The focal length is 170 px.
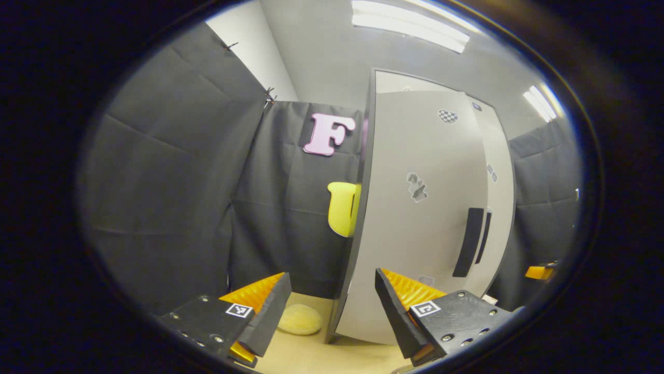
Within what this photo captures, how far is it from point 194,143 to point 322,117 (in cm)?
82.1

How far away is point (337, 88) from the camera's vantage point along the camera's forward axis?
2.228 m

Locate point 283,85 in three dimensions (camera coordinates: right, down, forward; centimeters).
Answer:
(-72.2, -175.4, 192.8)

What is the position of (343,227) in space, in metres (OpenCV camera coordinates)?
(0.057, 0.222, 0.844)

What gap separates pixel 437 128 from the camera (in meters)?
0.330

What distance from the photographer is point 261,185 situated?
34.24 inches

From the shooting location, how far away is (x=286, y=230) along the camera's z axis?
82.4 cm

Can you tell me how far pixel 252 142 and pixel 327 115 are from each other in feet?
1.825

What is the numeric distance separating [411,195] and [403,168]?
0.069 metres

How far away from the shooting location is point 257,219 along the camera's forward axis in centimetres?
81.5

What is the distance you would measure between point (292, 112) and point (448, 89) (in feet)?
3.253

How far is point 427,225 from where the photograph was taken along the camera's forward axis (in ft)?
0.987

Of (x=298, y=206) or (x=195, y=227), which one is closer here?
(x=195, y=227)

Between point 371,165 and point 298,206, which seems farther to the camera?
point 298,206

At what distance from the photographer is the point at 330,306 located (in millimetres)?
654

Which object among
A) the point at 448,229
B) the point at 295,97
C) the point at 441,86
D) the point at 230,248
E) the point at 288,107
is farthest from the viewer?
the point at 295,97

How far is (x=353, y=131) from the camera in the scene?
3.396 feet

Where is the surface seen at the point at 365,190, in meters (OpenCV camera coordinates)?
(0.072, 0.000, 0.353)

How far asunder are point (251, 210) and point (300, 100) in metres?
2.758

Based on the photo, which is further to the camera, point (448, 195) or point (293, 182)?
point (293, 182)

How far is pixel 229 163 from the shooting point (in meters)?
0.772

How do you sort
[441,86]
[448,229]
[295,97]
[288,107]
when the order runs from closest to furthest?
[448,229]
[441,86]
[288,107]
[295,97]

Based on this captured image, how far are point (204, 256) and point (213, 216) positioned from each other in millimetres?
240
